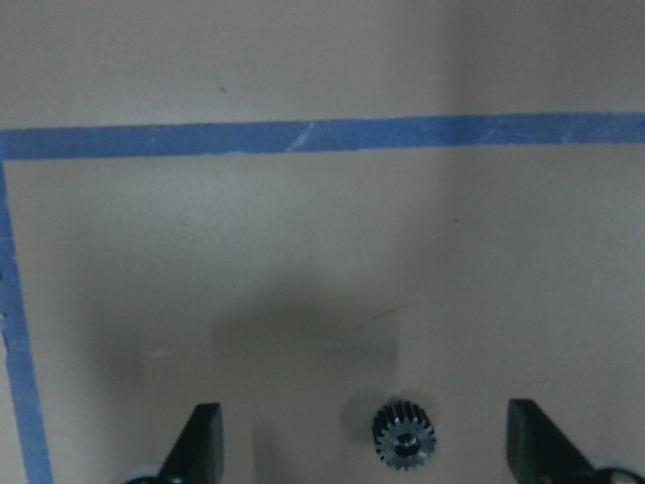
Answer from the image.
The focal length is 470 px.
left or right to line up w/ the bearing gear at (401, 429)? Right
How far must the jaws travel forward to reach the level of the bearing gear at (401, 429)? 0.6 centimetres
